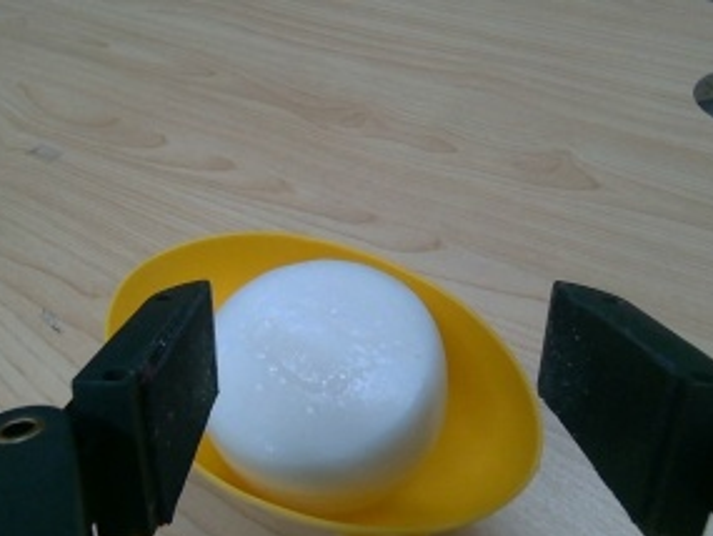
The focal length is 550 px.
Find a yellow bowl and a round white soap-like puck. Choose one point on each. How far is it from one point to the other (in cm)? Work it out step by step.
Yellow bowl: at (476, 469), depth ≈ 13.3 cm
Round white soap-like puck: at (328, 409), depth ≈ 12.7 cm
Gap across the image ≈ 4.0 cm
Depth gap = 13.3 − 12.7 = 0.6 cm
Total distance = √(gap across the image² + depth gap²) = √(4.0² + 0.6²) = 4.0 cm
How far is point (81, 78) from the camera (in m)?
0.352
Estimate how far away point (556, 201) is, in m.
0.240
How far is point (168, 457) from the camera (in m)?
0.075
